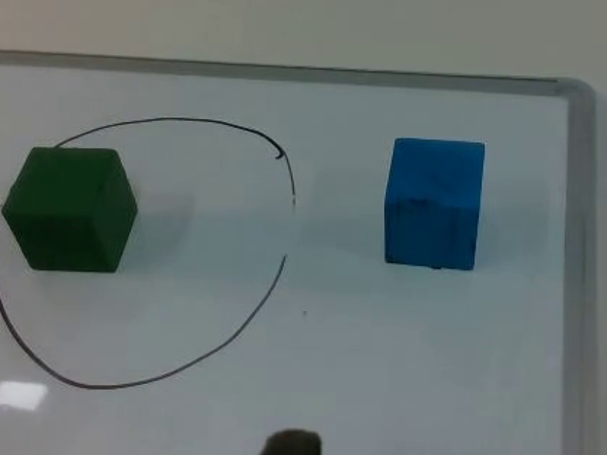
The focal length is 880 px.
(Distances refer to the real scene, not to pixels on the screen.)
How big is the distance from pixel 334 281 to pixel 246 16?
0.272 metres

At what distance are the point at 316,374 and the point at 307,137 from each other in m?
0.178

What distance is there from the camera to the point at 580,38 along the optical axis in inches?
23.90

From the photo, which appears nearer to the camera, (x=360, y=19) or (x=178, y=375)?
(x=178, y=375)

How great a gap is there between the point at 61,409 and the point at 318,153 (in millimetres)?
213

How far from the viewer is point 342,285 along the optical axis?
0.475 meters

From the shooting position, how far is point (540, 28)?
0.621 meters

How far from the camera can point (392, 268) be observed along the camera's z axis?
0.479 metres

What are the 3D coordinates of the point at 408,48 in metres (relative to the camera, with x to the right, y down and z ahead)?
(0.073, -0.125, 0.620)

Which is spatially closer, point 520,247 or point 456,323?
point 456,323

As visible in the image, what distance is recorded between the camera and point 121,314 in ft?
1.571

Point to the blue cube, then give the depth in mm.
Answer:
[435, 201], 441 mm

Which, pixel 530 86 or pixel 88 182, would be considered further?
pixel 530 86

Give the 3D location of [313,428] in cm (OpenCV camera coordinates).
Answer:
(0.5, 9.5, 41.7)

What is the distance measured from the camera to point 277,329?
0.460 metres

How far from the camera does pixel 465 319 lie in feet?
1.477

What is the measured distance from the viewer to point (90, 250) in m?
0.480

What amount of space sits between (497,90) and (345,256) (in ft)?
0.550
